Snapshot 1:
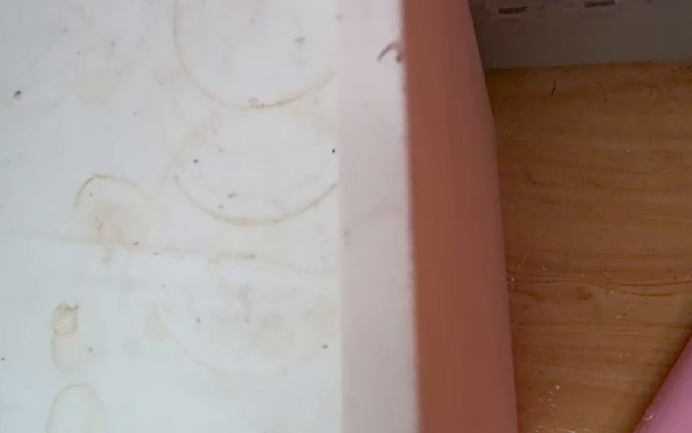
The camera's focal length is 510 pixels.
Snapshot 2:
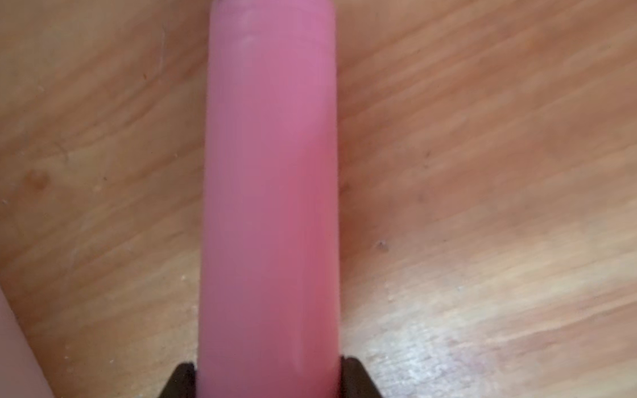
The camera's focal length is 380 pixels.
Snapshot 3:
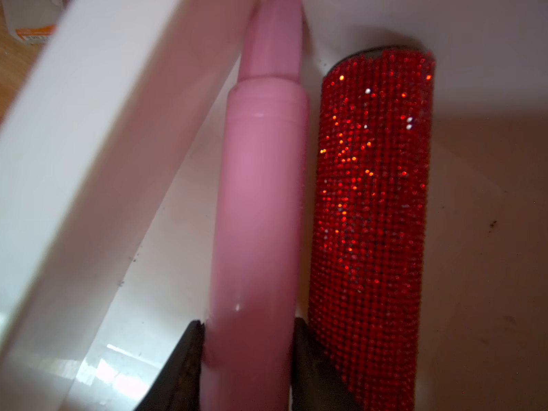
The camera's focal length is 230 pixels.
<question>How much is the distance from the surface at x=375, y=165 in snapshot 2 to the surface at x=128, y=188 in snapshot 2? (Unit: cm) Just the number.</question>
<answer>8.5</answer>
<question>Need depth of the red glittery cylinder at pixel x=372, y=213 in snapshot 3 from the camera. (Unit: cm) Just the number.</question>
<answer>7.6</answer>
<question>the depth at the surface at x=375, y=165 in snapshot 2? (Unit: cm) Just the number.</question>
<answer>12.5</answer>
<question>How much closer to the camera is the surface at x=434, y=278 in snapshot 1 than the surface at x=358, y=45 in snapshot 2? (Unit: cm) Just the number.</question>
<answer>2.5</answer>
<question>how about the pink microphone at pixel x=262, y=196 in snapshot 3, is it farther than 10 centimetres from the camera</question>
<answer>No.</answer>
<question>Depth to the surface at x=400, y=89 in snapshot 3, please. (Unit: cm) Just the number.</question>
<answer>7.6</answer>
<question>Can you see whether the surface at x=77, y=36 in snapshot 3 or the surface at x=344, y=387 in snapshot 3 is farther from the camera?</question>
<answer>surface at x=344, y=387 in snapshot 3</answer>
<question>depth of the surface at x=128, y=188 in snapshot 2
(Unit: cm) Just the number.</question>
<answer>12.8</answer>
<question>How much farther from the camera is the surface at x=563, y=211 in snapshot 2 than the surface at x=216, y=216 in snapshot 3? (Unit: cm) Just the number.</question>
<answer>5.1</answer>
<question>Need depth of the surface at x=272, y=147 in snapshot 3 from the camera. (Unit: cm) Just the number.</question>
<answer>7.3</answer>
